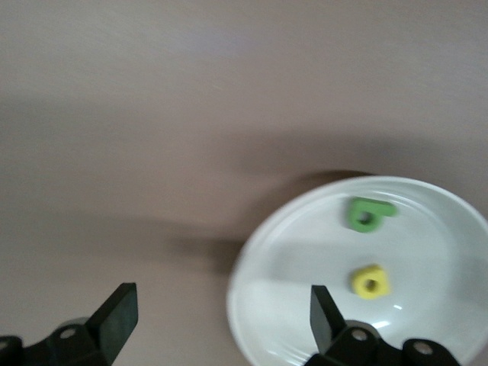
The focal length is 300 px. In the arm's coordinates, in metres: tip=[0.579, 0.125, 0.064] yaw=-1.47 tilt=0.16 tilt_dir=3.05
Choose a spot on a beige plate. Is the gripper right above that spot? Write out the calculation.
Beige plate: at (305, 260)
Going straight down, the gripper lands at: (233, 236)
Error right in the picture: about 0.055 m
Error up in the picture: about -0.019 m
Picture right, in the arm's axes = (cos(yaw), sin(yaw)) = (cos(-1.47), sin(-1.47)) = (0.101, -0.995)
Picture up, in the arm's axes = (-sin(yaw), cos(yaw)) = (0.995, 0.101)
Move = error right * picture right + error up * picture up = 0.055 * (0.101, -0.995) + (-0.019) * (0.995, 0.101) = (-0.013, -0.057) m
New position = tip + move = (0.579, 0.125) + (-0.013, -0.057) = (0.566, 0.068) m
Length of the move = sqrt((-0.013)^2 + (-0.057)^2) = 0.058 m
Lined up (within 0.02 m)? 0.058 >= 0.02, so no
